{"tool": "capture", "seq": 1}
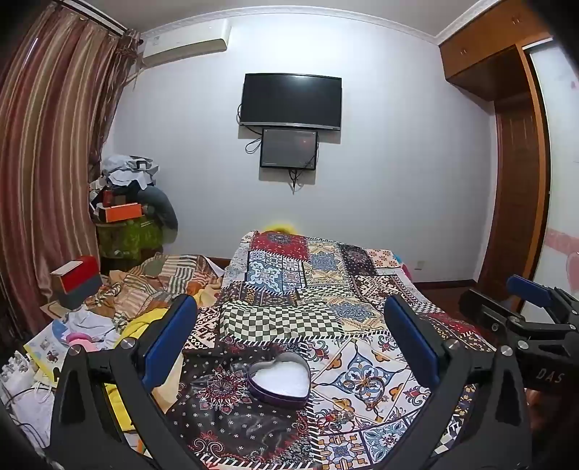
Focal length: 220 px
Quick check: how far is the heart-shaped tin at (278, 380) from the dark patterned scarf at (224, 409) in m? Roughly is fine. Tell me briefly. 0.1m or so.
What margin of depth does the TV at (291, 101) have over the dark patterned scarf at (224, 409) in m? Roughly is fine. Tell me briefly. Something like 1.2m.
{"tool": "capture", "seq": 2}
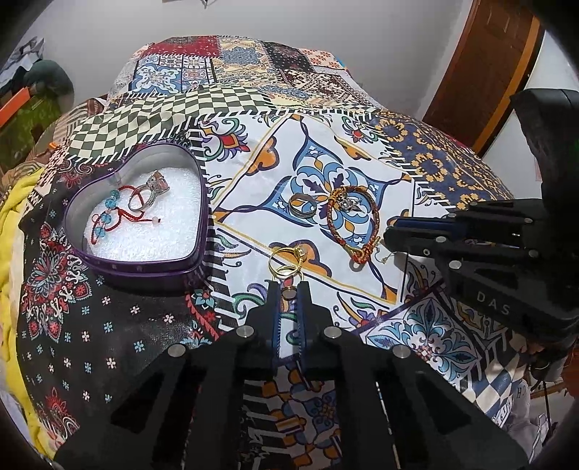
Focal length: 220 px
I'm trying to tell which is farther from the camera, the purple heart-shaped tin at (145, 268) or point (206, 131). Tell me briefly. Farther: point (206, 131)
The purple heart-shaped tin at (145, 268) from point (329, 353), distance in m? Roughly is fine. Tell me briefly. Around 0.1m, point to point.
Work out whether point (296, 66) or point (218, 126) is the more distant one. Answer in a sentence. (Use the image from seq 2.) Point (296, 66) is deeper.
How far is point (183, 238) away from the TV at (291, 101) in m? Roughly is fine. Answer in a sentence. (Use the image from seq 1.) My estimate is 1.4m.
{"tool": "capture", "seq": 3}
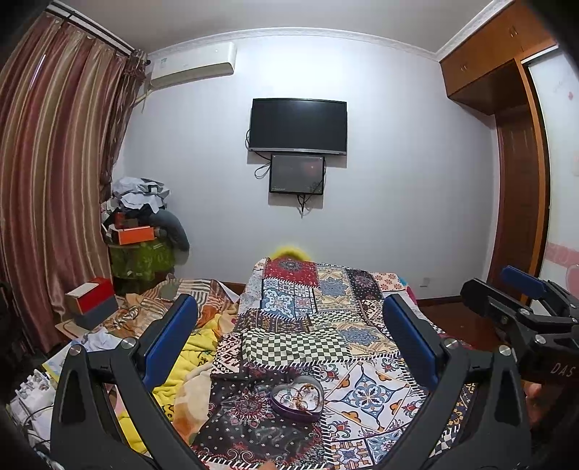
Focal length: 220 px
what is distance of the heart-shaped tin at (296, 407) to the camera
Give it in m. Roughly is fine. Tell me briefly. Close to 0.3m.
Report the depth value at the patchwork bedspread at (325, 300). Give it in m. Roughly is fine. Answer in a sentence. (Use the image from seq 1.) The depth is 0.6m.
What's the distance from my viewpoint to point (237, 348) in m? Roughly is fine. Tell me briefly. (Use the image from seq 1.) 0.4m from the camera.
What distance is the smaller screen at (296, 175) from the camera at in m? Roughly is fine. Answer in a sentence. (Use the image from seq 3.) I'd say 1.6m.
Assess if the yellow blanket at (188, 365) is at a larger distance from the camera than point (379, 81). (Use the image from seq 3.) No.
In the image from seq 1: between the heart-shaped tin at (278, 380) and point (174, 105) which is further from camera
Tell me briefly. Point (174, 105).
